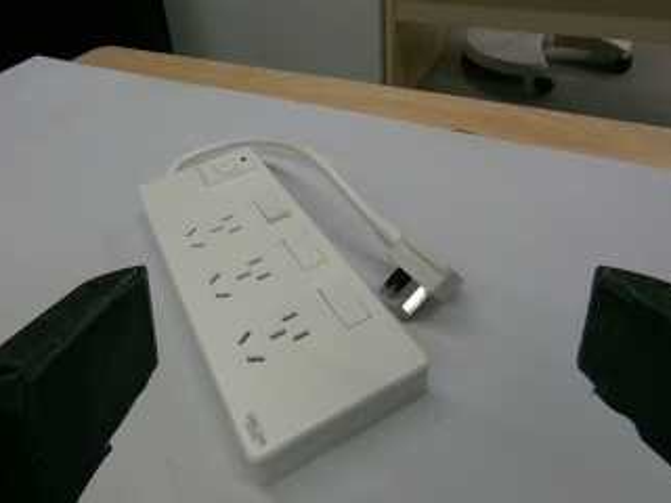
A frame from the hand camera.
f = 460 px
Width-wise, the power strip @ <317, 361> comes in at 83mm.
The power strip @ <317, 361> is at a depth of 202mm.
